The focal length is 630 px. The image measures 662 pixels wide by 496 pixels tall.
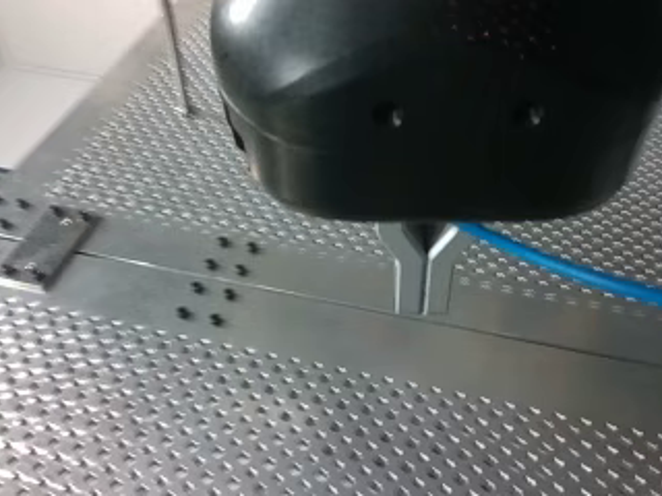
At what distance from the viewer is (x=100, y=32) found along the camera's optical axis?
186.4 cm

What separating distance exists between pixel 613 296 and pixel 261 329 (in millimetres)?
325

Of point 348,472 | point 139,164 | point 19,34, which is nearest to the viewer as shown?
point 348,472

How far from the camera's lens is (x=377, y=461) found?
0.467m

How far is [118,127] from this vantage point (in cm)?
75.0

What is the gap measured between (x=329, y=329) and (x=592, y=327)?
0.234m

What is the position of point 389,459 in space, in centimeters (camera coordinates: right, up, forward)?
(4.4, -15.9, 46.4)

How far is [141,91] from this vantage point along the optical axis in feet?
2.624

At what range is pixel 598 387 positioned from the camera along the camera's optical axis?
0.504 m

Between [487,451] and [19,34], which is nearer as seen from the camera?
[487,451]

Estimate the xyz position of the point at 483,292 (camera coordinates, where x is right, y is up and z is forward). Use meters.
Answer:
(0.141, -0.041, 0.575)

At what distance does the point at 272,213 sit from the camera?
0.648m

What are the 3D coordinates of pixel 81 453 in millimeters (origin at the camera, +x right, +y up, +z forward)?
(-182, -151, 473)

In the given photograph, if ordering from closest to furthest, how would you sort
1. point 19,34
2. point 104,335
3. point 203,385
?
point 203,385 → point 104,335 → point 19,34

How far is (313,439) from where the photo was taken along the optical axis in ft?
1.564

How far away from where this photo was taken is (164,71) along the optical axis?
83.3 cm

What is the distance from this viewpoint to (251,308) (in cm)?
56.4

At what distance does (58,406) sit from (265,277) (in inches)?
7.78

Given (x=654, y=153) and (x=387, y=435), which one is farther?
(x=654, y=153)

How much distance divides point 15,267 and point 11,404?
0.470ft

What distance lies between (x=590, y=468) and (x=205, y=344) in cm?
32.2

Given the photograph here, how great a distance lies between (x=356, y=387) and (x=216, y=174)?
30.3 centimetres
